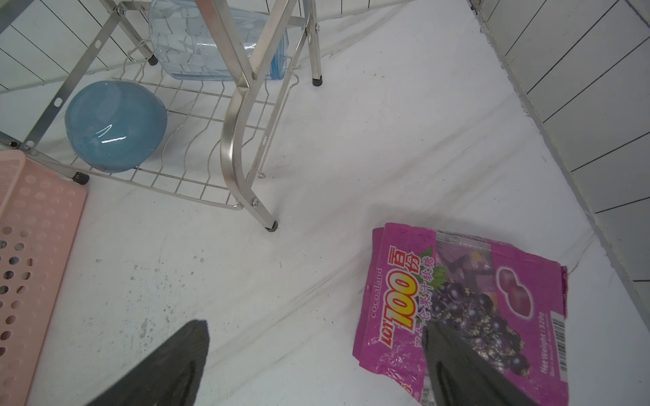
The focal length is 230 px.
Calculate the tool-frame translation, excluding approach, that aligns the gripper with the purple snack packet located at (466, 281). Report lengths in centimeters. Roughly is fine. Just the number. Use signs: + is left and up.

(-13, -6)

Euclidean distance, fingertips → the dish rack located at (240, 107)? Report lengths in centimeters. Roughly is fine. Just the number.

15

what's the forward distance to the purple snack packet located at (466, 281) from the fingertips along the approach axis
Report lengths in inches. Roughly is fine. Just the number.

3

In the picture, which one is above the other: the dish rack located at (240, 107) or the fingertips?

the dish rack located at (240, 107)

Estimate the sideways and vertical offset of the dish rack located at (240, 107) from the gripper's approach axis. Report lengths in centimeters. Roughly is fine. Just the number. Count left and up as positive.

(6, 7)

